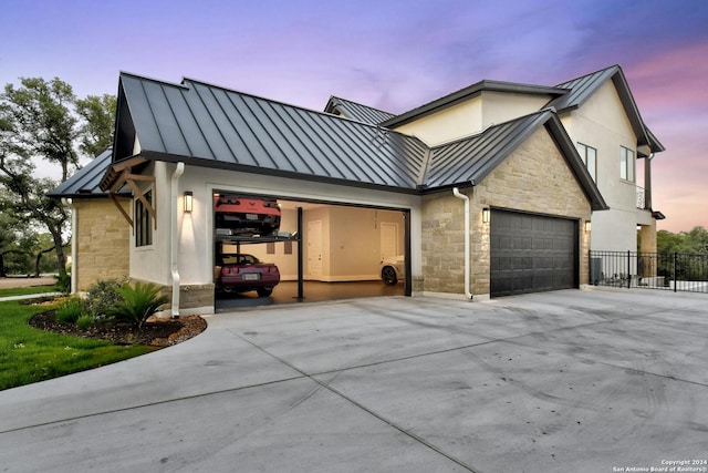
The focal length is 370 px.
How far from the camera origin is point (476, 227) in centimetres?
1005

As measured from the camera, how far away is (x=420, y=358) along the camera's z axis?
4730 mm

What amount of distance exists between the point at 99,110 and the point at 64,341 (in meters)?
23.3

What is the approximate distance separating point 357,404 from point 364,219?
1506cm

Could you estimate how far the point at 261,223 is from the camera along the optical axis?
964 centimetres

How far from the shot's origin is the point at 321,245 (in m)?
17.3

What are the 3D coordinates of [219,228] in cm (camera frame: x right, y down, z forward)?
(-330, -19, 897)

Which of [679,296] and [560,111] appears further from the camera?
[560,111]

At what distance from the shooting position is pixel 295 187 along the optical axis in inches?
357

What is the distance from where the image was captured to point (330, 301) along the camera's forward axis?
9.95 metres

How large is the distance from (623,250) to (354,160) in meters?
15.2

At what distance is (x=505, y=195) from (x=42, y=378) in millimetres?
10842

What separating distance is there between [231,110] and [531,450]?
9.86 meters

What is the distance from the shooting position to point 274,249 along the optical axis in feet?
56.4

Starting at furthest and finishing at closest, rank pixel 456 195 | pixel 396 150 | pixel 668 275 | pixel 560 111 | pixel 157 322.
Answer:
pixel 668 275, pixel 560 111, pixel 396 150, pixel 456 195, pixel 157 322

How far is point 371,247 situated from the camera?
18359 mm

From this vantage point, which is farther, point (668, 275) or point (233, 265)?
point (668, 275)

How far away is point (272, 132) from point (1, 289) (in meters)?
14.0

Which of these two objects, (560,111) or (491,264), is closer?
(491,264)

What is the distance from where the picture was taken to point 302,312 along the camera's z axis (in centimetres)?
829

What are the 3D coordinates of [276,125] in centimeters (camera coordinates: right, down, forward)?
(-217, -307, 1016)

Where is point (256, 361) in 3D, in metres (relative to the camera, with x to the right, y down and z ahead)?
(-1.22, 1.56, 4.57)

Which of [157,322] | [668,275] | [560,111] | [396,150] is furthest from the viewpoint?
[668,275]
